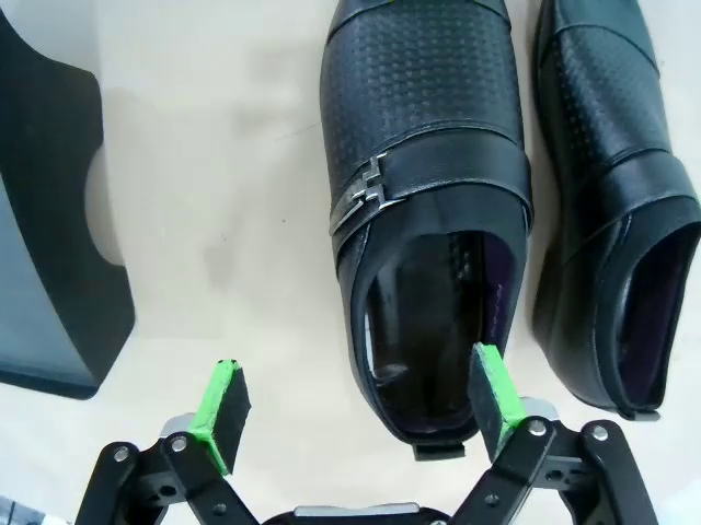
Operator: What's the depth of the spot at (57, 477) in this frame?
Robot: I'd say 31 centimetres.
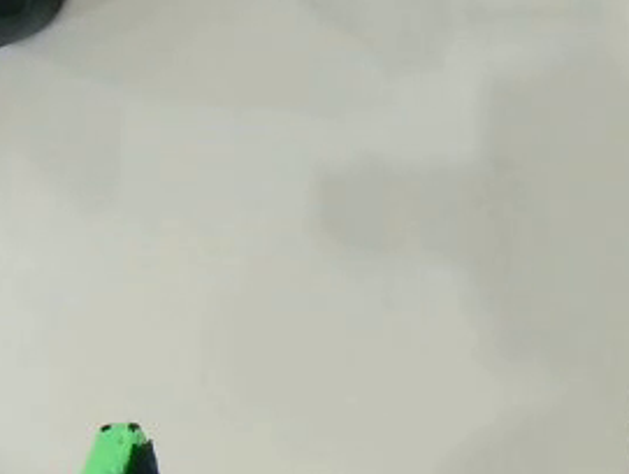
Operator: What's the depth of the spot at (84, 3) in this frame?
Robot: I'd say 34 centimetres.
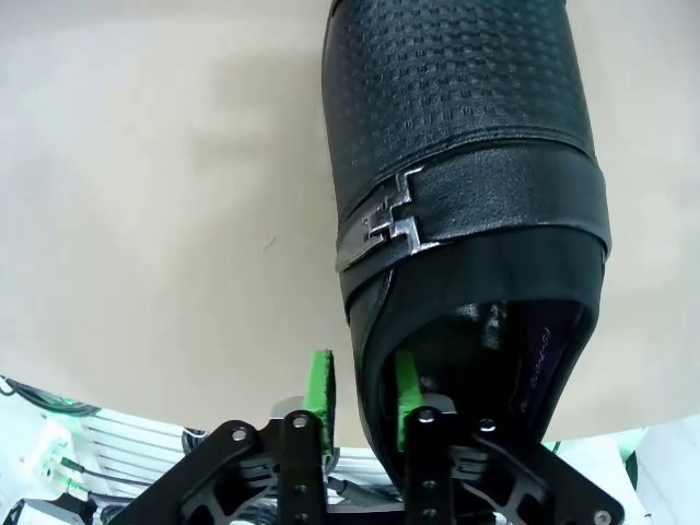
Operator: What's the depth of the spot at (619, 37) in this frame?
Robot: I'd say 14 centimetres.
